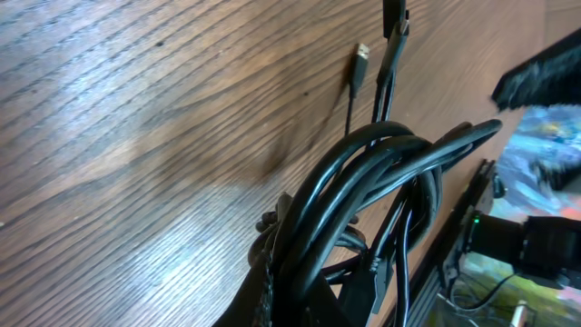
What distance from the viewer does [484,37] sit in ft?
1.495

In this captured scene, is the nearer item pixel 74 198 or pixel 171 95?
pixel 74 198

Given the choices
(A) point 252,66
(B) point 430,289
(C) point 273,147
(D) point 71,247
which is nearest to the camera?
(D) point 71,247

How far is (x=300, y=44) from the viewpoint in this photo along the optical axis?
0.219 metres

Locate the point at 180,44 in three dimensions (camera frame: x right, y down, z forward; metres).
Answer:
(-0.062, -0.066, 0.163)

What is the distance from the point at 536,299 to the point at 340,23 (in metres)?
1.603

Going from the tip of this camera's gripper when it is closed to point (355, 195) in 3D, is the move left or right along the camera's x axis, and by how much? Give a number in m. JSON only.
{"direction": "right", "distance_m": 0.020}

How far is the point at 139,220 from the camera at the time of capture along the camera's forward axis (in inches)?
6.45

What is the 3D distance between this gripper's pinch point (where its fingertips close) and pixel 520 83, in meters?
0.110

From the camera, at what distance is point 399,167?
0.100m

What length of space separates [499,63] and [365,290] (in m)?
0.562

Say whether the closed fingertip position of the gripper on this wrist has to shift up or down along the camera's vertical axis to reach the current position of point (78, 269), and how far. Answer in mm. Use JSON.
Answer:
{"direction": "down", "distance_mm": 20}

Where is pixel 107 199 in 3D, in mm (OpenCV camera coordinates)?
(-95, 18, 152)

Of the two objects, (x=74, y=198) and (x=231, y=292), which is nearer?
(x=74, y=198)

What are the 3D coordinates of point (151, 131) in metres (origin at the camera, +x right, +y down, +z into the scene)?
(-0.077, -0.018, 0.161)

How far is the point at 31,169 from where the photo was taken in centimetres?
13.0

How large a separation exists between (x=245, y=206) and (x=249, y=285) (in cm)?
14.2

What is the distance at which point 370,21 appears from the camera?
0.268 meters

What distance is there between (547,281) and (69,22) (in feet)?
1.716

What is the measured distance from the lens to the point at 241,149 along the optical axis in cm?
20.0

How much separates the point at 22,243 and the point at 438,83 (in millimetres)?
420

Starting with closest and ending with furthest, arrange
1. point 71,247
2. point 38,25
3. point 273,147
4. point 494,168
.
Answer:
point 38,25, point 71,247, point 273,147, point 494,168

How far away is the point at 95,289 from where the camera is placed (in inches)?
6.10

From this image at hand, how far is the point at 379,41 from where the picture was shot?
0.921ft

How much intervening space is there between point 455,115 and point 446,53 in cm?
9.7

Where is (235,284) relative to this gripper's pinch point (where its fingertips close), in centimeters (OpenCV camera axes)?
(-4.0, 5.4, 12.0)

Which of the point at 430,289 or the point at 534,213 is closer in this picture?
the point at 430,289
